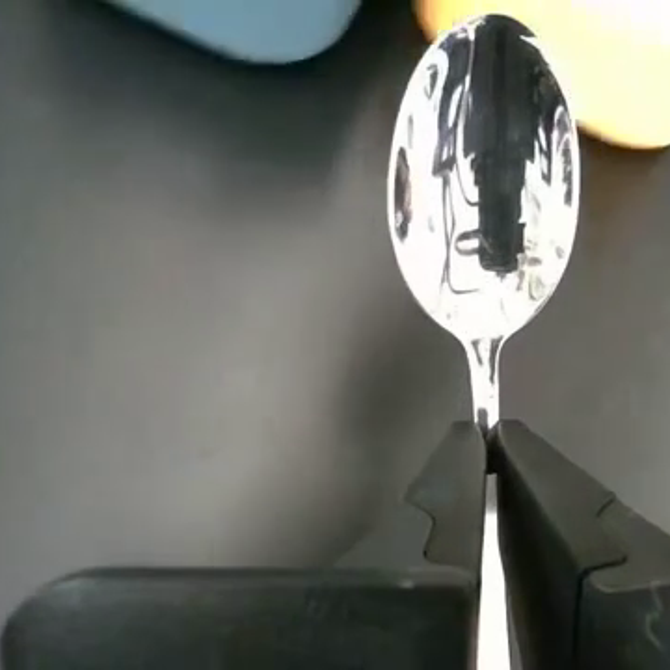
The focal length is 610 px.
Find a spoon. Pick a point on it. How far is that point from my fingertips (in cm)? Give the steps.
Where the fingertips would meet: at (483, 446), depth: about 11.0 cm
Spoon: at (486, 147), depth: about 10.0 cm
Forward = object depth - fingertip depth = 10.0 - 11.0 = -1.0 cm
Right of the fingertips: about 0.0 cm
Down from the fingertips: about -5.1 cm
Total distance = sqrt(forward^2 + right^2 + down^2) = sqrt((-1.0)^2 + 0.0^2 + (-5.1)^2) = 5.2 cm
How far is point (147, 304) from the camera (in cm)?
17.6
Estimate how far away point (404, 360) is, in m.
0.189
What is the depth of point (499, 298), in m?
0.107
